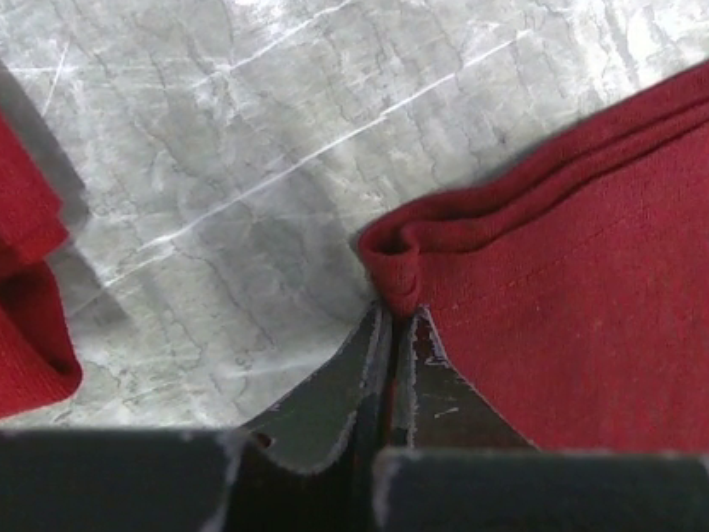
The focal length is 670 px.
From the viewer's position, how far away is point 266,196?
0.446 ft

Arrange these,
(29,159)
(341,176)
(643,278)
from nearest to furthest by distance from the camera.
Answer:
1. (29,159)
2. (341,176)
3. (643,278)

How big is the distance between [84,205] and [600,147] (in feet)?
0.361

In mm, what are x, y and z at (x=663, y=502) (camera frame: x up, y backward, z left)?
(-11, -31, -15)

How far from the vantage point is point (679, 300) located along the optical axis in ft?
0.561

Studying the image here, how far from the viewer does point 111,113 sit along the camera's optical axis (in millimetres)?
123

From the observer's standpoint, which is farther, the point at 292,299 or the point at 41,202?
the point at 292,299

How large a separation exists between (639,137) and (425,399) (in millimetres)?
96

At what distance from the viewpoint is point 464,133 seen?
0.142 metres

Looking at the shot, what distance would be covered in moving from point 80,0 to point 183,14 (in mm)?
16

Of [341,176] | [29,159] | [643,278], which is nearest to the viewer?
[29,159]

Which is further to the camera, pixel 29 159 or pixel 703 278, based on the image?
pixel 703 278

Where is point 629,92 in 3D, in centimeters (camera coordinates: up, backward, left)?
(4.0, -14.8, -6.4)

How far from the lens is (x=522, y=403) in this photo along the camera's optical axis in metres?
0.170

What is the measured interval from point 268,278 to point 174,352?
2.4 centimetres

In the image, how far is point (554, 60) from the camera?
14.0 centimetres

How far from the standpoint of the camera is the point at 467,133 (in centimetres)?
14.2

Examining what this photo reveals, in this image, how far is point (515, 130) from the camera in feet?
0.473

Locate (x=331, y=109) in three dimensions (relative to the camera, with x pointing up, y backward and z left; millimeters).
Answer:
(31, -132, 4)

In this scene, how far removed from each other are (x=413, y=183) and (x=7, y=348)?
8.0cm

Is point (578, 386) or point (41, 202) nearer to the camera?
point (41, 202)

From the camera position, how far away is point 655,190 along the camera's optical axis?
6.11 inches

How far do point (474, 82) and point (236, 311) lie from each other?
69 mm
